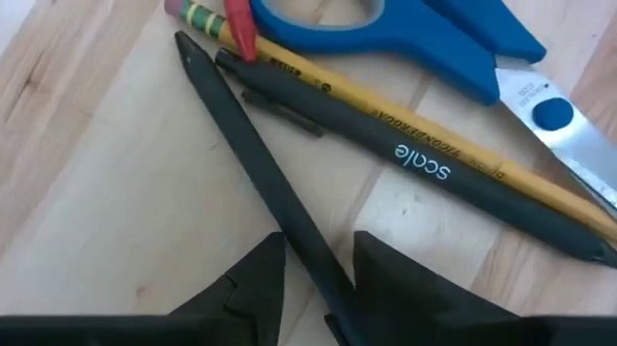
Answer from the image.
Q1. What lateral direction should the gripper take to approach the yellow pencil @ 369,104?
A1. right

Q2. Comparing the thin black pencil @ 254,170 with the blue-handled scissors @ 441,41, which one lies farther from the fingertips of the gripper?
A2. the blue-handled scissors

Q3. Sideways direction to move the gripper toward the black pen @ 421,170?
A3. right

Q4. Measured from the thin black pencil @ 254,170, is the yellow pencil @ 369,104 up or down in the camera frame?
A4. up

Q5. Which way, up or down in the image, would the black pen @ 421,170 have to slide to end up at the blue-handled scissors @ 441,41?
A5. up

